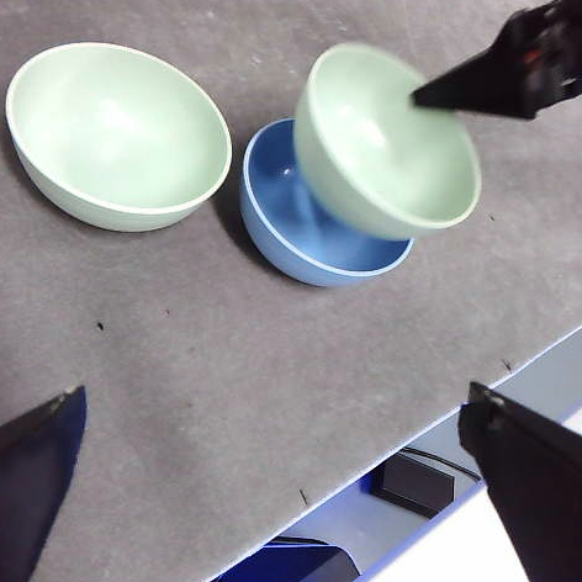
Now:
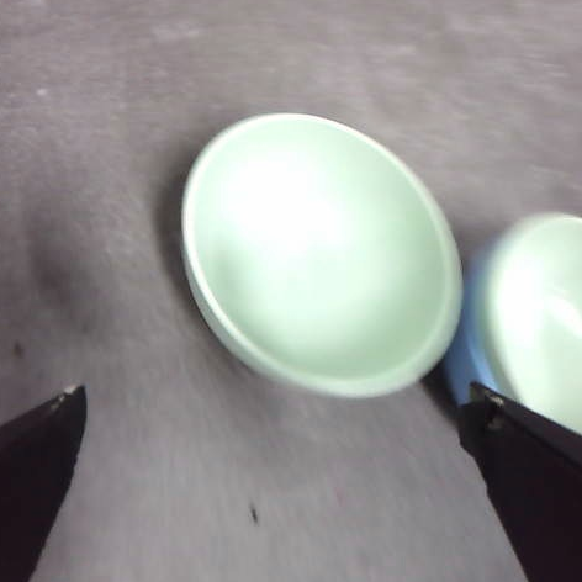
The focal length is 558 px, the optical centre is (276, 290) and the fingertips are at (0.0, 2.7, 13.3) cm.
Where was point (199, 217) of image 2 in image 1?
[20, 121]
